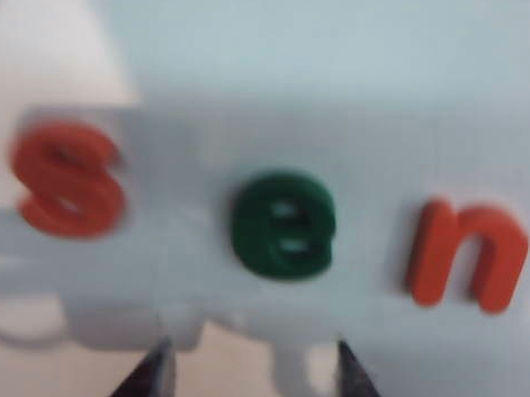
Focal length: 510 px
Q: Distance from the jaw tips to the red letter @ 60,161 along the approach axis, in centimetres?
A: about 2.3 centimetres
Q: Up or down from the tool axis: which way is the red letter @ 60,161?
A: up
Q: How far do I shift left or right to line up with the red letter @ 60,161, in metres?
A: 0.039 metres left
